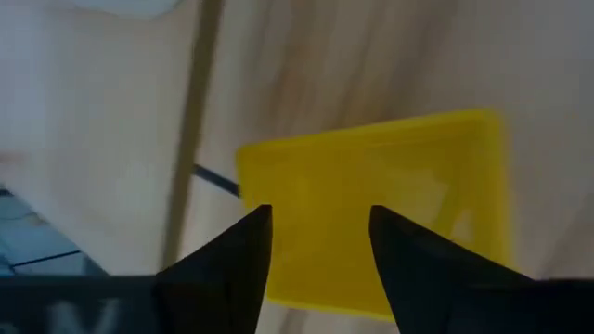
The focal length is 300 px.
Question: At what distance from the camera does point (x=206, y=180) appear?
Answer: Roughly 12.6 inches.

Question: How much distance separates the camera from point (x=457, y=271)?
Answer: Around 2.5 inches.

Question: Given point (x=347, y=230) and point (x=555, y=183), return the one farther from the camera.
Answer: Point (x=347, y=230).

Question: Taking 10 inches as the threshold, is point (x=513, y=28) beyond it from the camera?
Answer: no

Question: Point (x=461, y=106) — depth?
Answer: Its depth is about 7.8 inches.

